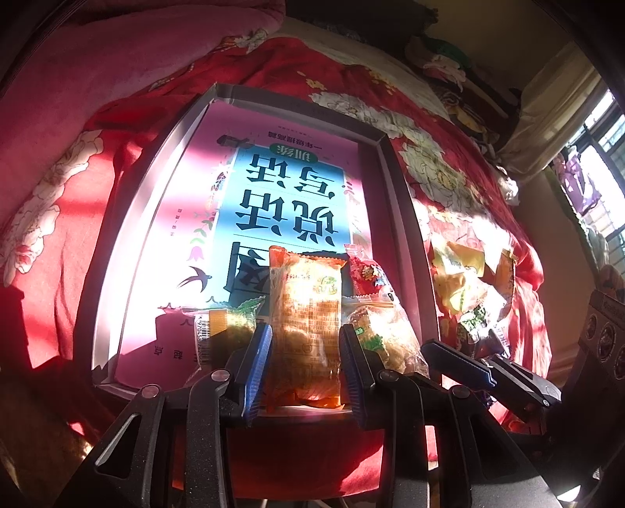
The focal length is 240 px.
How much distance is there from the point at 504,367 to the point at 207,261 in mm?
230

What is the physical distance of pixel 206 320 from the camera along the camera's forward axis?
11.5 centimetres

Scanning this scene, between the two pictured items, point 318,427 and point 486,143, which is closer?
point 318,427

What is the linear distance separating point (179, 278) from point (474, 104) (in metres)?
1.913

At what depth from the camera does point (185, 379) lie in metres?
0.116

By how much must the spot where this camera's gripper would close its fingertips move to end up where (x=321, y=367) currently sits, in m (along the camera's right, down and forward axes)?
(0.007, 0.014, -0.021)

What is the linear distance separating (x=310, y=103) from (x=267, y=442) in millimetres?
324

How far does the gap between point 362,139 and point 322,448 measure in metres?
0.321

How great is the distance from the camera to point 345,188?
0.228 metres

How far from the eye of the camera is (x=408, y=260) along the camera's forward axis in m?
0.205

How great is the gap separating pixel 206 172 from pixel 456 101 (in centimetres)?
169.6

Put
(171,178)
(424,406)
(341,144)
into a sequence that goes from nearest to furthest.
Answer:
1. (424,406)
2. (171,178)
3. (341,144)

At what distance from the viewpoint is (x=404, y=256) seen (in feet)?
0.691

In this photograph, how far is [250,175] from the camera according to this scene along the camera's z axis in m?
0.194

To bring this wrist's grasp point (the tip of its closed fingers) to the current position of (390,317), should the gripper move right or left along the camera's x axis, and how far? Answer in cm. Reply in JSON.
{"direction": "right", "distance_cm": 4.8}

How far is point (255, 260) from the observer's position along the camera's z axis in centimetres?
16.5

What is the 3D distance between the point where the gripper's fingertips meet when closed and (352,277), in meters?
0.060

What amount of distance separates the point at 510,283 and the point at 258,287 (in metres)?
0.315

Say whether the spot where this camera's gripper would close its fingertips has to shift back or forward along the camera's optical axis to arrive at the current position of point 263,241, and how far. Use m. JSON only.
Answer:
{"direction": "forward", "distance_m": 0.043}

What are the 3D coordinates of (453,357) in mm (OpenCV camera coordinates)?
(93, 57, 126)

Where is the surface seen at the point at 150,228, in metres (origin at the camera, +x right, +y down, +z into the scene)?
(-0.112, -0.028, 0.144)

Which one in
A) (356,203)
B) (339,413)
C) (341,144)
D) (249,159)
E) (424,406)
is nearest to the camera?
(424,406)

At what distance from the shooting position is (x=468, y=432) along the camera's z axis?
0.044 metres

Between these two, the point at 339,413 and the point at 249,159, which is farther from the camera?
the point at 249,159

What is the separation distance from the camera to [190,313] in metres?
0.135

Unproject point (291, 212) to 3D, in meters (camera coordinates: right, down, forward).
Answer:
(-0.013, -0.045, 0.192)
